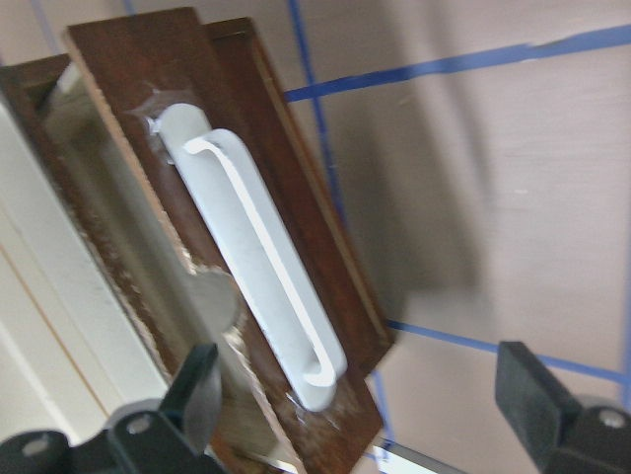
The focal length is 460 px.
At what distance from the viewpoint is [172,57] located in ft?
0.83

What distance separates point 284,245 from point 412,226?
172mm

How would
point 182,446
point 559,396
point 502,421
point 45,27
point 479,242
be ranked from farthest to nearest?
point 45,27
point 502,421
point 479,242
point 559,396
point 182,446

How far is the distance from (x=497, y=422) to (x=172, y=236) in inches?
14.14

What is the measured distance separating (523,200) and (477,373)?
0.18 meters

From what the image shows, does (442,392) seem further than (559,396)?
Yes

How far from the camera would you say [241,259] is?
25.0 cm

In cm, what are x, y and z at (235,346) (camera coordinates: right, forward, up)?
(-5.0, 26.1, -6.3)

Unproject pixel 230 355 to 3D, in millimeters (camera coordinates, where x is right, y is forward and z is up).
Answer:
(-63, 313, -82)

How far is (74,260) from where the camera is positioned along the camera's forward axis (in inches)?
11.36

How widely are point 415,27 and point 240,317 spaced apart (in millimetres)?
220

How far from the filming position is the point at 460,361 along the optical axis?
0.43 m

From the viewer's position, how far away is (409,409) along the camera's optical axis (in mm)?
511

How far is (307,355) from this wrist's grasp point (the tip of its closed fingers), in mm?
121

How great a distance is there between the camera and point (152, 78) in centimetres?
24.3

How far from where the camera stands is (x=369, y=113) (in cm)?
36.3

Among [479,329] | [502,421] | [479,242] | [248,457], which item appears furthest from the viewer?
[502,421]

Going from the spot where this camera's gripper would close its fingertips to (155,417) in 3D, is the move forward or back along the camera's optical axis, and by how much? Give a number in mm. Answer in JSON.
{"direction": "back", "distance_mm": 58}

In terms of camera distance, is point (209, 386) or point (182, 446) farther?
point (209, 386)

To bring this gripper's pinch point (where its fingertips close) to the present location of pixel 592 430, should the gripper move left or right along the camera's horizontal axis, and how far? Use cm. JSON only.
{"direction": "right", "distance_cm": 4.3}

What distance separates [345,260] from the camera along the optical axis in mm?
424

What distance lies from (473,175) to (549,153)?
0.05m

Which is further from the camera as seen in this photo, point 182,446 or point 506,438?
point 506,438

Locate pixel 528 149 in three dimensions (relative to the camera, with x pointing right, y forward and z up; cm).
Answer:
(13.4, 30.0, 5.6)

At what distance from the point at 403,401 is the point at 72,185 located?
15.62 inches

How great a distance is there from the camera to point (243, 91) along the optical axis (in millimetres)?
375

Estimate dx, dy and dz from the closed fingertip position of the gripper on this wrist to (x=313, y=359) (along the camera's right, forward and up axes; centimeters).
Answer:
(-1.8, 11.7, -3.6)
